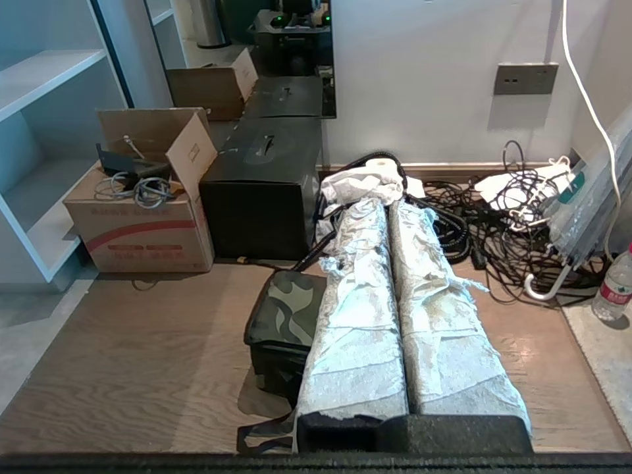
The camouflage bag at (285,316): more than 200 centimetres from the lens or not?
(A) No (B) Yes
A
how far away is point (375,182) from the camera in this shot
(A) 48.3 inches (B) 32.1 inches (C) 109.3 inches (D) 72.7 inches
A
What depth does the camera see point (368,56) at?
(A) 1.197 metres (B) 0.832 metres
A
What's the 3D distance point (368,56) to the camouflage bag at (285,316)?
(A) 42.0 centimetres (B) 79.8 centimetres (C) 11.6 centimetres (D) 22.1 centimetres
B
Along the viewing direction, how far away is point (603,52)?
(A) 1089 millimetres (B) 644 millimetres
A
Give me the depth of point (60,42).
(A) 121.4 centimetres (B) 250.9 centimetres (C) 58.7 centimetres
A
